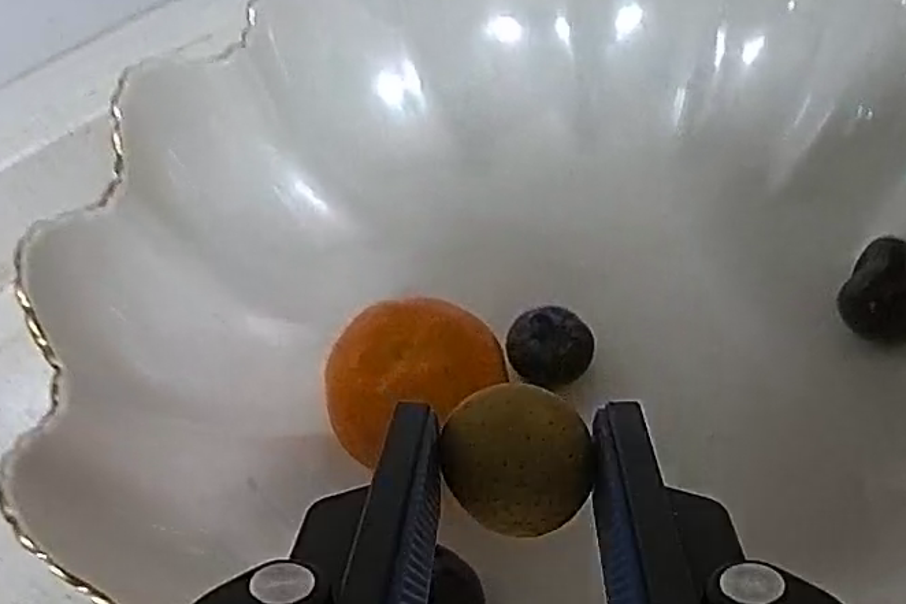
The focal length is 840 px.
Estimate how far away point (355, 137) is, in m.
0.260
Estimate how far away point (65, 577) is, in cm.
13.2
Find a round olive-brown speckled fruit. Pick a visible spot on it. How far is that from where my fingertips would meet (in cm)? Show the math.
Where the fingertips would meet: pixel (512, 430), depth ≈ 13.1 cm
Round olive-brown speckled fruit: pixel (519, 460), depth ≈ 11.0 cm
Ahead = object depth − fingertip depth = 11.0 − 13.1 = -2.1 cm
Right of the fingertips ≈ 0.1 cm
Down from the fingertips ≈ -0.1 cm
Total distance = √(ahead² + right² + down²) = √((-2.1)² + 0.1² + (-0.1)²) = 2.1 cm
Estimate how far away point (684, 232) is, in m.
0.251
